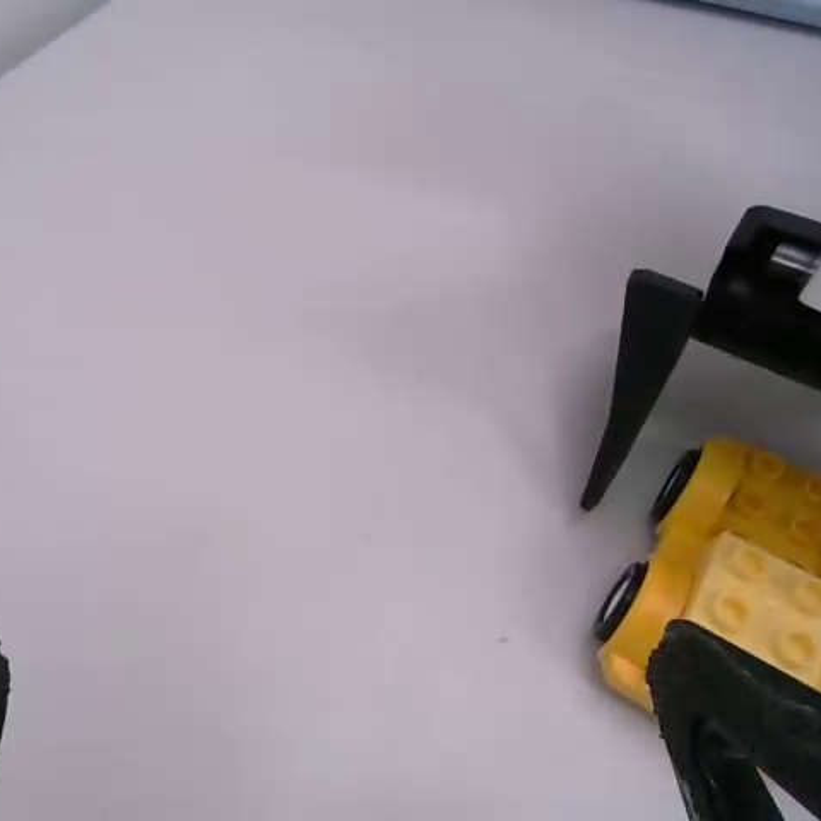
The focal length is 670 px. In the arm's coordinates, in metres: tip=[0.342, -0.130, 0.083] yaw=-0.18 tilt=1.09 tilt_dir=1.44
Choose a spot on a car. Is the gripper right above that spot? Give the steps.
Car: at (679, 601)
Where the gripper would land: (365, 779)
Gap right in the picture ≈ 0.089 m
Gap up in the picture ≈ 0.037 m
Picture right, in the arm's axes = (cos(yaw), sin(yaw)) = (cos(-0.18), sin(-0.18)) = (0.984, -0.179)
Picture up, in the arm's axes = (-sin(yaw), cos(yaw)) = (0.179, 0.984)
Move = gap right × picture right + gap up × picture up = 0.089 × (0.984, -0.179) + 0.037 × (0.179, 0.984) = (0.094, 0.020) m
New position = tip + move = (0.342, -0.130) + (0.094, 0.020) = (0.436, -0.110) m
Distance to move = √(0.094² + 0.020²) = 0.096 m
Lined up (within 0.02 m)? 0.096 ≥ 0.02, so no
